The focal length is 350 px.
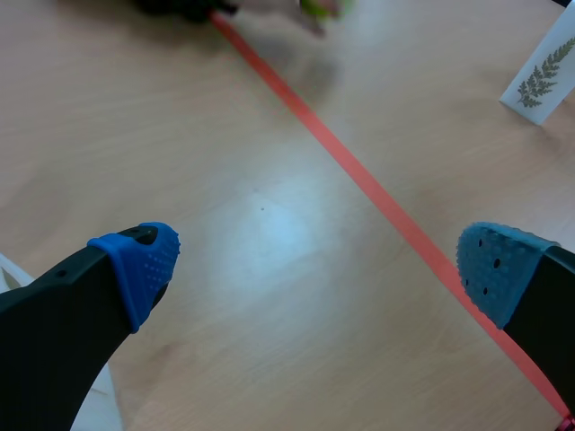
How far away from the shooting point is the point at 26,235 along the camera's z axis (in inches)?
10.06

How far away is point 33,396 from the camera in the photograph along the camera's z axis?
0.064 m

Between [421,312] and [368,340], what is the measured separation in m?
0.048

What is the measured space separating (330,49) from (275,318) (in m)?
0.333

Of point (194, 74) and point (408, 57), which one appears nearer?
point (194, 74)

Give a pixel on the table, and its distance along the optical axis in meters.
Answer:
[180,135], 0.324 meters

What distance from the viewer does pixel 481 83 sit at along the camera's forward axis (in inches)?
16.69

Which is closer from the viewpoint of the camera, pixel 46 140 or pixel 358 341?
pixel 358 341

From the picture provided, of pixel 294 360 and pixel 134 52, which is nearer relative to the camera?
pixel 294 360

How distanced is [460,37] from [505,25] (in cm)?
9.6

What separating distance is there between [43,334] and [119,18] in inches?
18.15

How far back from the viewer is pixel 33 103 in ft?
1.067

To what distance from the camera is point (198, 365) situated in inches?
8.76

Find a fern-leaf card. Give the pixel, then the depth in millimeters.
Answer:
[544,76], 366 millimeters

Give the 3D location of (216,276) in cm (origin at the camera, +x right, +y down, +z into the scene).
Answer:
(-5.3, 3.9, 25.6)

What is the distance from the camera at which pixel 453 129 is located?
1.221ft

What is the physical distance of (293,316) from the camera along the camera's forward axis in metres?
0.247

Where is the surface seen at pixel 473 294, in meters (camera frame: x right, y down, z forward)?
(0.053, 0.021, 0.102)

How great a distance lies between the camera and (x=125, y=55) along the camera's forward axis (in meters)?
0.377
